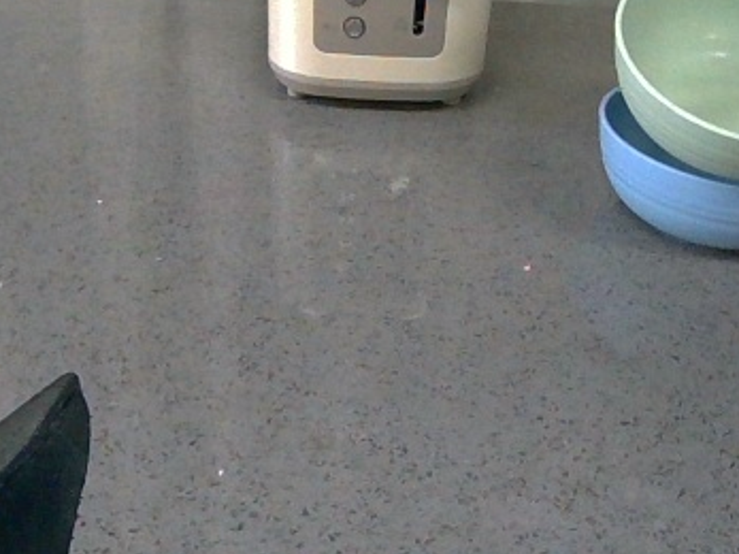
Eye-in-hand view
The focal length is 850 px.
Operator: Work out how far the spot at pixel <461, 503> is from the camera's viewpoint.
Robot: 31 centimetres.
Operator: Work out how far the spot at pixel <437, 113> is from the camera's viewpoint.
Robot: 58 centimetres.
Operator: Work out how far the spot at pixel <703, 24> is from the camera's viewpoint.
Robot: 47 centimetres.
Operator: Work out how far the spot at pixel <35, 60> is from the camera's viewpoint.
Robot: 63 centimetres.
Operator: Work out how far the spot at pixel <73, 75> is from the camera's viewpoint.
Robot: 61 centimetres.
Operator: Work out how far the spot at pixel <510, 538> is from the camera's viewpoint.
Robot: 30 centimetres.
